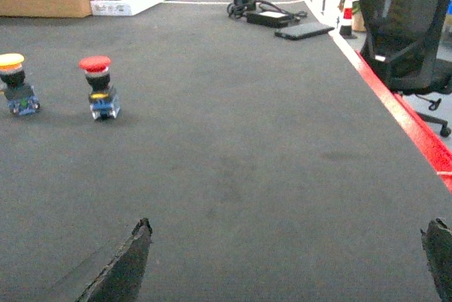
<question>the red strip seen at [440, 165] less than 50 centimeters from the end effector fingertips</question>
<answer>yes</answer>
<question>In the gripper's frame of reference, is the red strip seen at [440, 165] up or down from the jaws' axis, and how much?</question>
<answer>14.5 centimeters down</answer>
